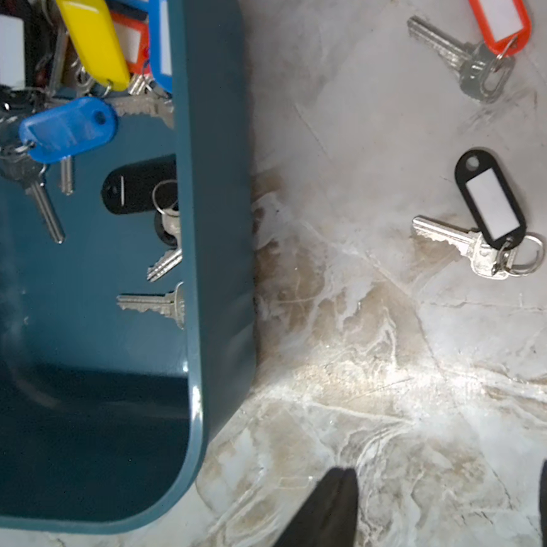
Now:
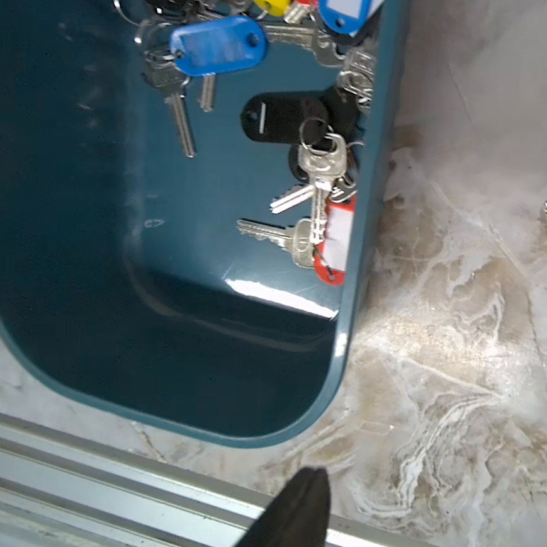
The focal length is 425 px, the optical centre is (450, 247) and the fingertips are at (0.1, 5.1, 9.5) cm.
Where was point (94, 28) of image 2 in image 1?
out of view
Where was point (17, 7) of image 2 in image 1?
out of view
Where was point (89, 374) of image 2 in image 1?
out of view
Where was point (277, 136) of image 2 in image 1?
[139, 205]
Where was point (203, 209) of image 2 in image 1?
[80, 292]
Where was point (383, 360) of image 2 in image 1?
[288, 410]
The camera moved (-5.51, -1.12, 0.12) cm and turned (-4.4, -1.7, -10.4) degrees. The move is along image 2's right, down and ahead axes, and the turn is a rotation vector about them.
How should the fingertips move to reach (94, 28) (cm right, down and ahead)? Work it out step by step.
Match in image 1: out of view, so can't triangulate
Depth by eye ≈ 19.9 cm
Right of the camera ≈ -16.7 cm
Down from the camera ≈ -9.6 cm
From the fingertips = (right, down, depth) - fingertips = (-16.7, -9.6, 19.9) - (0.1, 5.1, 9.5) = (-16.8, -14.7, 10.4) cm
Would closing now pinch that exact spot? no
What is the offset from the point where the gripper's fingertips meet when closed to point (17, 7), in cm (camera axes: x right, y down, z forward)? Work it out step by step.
Match in image 1: out of view, so can't triangulate
Depth by eye ≈ 17.0 cm
Right of the camera ≈ -17.4 cm
Down from the camera ≈ -9.0 cm
From the fingertips = (right, down, depth) - fingertips = (-17.4, -9.0, 17.0) - (0.1, 5.1, 9.5) = (-17.5, -14.1, 7.5) cm
Would closing now pinch that exact spot? no
